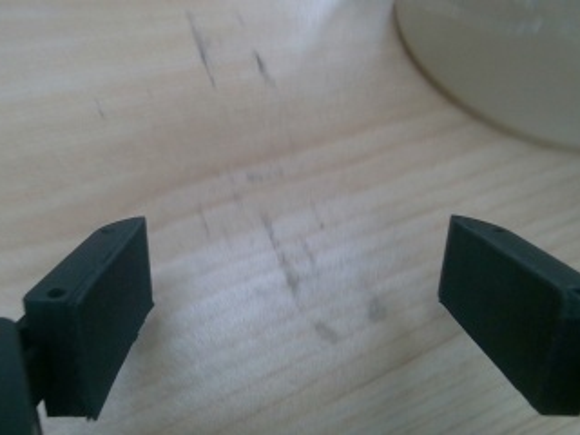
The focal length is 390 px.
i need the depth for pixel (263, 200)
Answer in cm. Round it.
14cm.

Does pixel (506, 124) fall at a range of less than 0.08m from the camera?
No.

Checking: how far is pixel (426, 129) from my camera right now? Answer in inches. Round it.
6in.

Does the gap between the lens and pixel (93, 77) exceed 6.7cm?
Yes.

